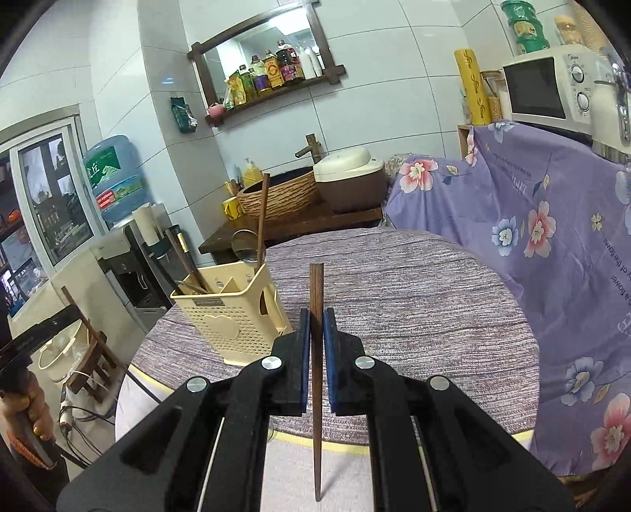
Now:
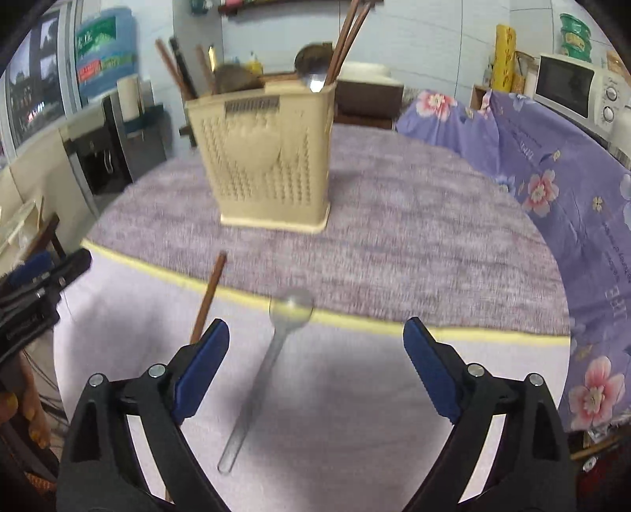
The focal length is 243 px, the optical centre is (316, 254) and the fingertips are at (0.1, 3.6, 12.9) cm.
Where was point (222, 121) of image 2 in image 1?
[196, 309]
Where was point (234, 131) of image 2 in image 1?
[206, 315]
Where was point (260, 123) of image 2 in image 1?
[218, 311]
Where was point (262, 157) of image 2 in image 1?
[229, 329]
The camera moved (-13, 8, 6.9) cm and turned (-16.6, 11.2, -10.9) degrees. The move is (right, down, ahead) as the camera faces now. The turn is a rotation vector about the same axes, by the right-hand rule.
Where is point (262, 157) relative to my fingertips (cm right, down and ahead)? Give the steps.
Same point in image 1: (229, 329)
Lens distortion: too large to triangulate
Estimated depth ≈ 21.3 cm
Right of the camera ≈ -5.1 cm
Down from the camera ≈ -9.1 cm
From the fingertips = (right, down, depth) - fingertips = (-5.1, -9.1, 21.3) - (0.1, 3.6, 12.9) = (-5.2, -12.7, 8.4) cm
Between the fingers? no
